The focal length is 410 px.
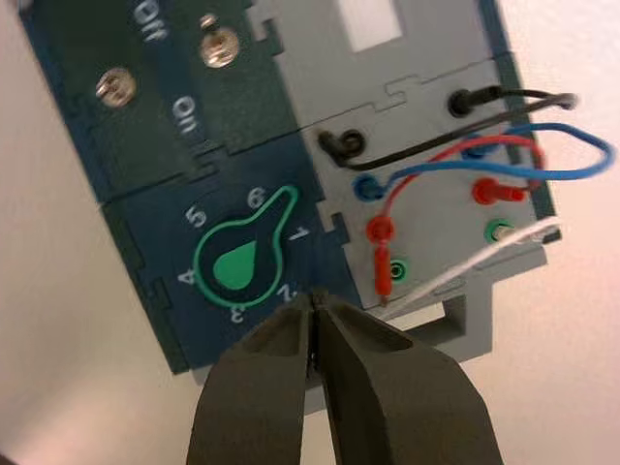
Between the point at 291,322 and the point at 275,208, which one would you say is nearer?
the point at 291,322

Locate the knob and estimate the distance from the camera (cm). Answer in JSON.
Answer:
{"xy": [242, 258], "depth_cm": 19.1}

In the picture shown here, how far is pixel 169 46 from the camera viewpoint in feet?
0.63

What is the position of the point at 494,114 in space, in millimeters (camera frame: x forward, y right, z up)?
(206, 90, 58)

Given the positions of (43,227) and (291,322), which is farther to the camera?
(43,227)

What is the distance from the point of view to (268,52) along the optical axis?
0.643ft

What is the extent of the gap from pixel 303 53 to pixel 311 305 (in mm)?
131

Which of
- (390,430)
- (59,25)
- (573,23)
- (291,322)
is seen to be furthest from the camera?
(573,23)

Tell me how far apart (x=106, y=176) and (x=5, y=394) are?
23.4 centimetres

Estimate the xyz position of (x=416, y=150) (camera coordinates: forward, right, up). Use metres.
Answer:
(0.206, 0.052, 0.041)

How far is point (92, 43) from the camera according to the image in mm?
191

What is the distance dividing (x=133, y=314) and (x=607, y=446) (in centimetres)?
38.9

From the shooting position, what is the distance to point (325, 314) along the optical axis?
0.378ft

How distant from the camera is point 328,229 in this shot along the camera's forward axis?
8.32 inches

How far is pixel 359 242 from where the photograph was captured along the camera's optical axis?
0.21 m

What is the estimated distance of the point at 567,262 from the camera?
315mm

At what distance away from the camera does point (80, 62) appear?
0.630 ft

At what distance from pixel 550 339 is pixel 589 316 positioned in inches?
1.32
